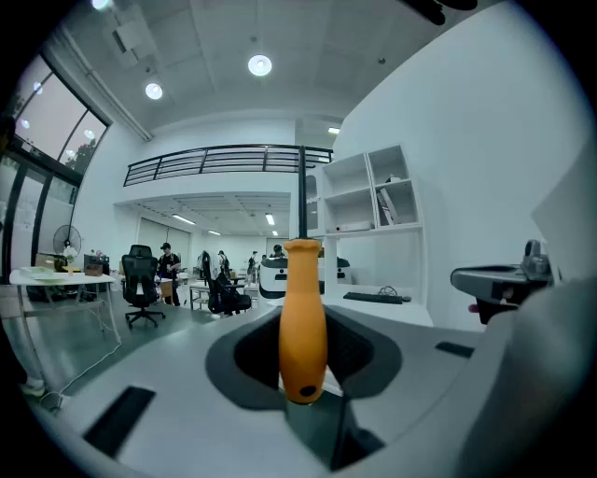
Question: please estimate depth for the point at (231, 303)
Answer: About 168.1 centimetres.

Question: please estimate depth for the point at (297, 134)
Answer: About 375.5 centimetres.

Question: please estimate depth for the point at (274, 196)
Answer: About 313.9 centimetres.

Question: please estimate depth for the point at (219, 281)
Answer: About 173.7 centimetres.

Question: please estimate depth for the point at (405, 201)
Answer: About 95.9 centimetres.

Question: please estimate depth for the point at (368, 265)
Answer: About 166.9 centimetres.

